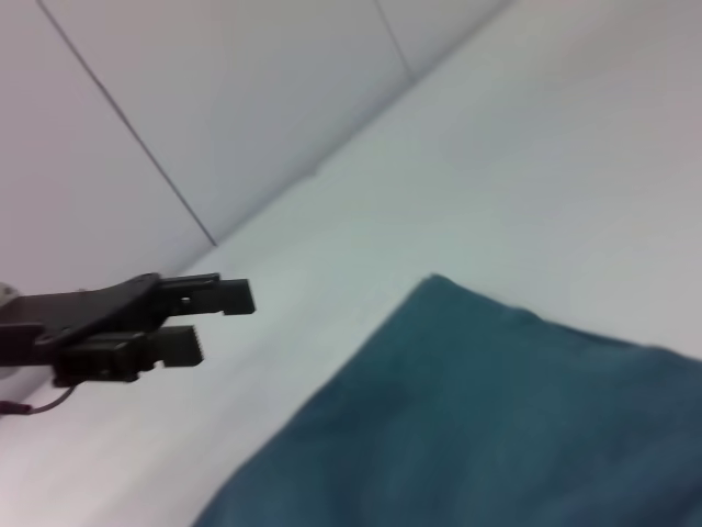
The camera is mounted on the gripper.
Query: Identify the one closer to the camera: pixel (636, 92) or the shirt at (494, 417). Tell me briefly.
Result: The shirt at (494, 417) is in front.
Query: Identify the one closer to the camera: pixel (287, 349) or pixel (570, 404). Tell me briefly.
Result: Pixel (570, 404) is in front.
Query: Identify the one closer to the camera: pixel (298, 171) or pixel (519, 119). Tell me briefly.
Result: Pixel (519, 119) is in front.
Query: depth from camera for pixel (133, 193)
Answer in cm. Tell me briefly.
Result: Depth: 80.0cm.
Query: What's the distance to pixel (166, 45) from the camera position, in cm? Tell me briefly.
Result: Somewhere near 78.3cm.
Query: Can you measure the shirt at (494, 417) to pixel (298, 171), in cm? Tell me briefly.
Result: Around 60.2cm.
